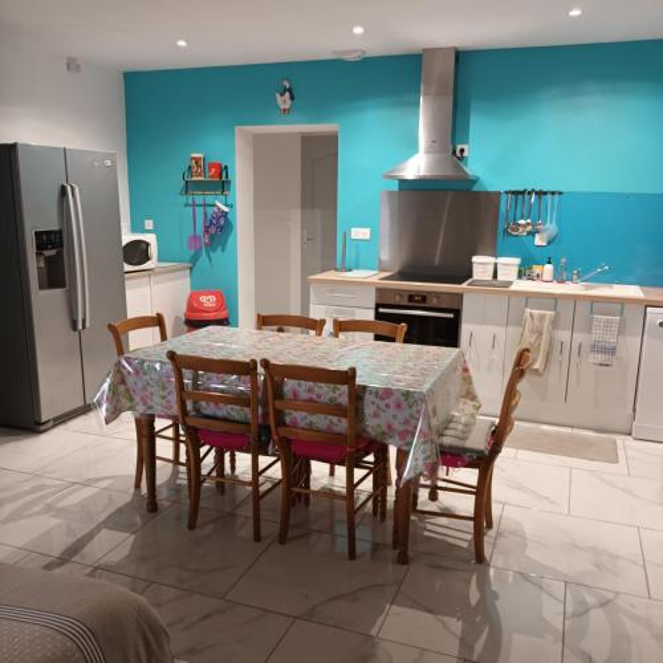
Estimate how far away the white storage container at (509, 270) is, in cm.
470.3
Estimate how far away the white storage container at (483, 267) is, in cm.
471.9
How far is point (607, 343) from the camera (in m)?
4.148
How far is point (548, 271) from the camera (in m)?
4.645
